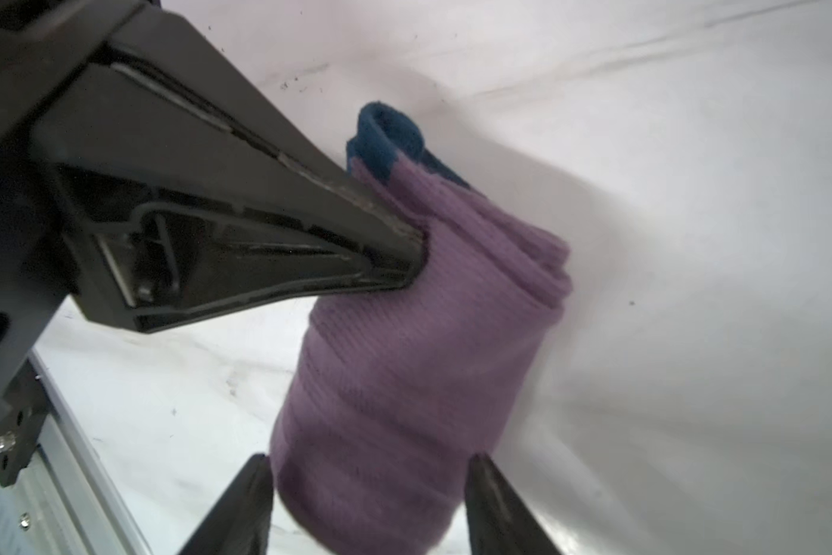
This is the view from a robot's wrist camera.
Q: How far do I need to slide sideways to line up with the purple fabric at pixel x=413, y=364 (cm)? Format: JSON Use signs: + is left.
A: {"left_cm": -1.3}
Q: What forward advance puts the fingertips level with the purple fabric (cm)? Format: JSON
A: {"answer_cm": 1.3}
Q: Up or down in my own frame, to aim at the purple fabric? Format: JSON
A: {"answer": "up"}
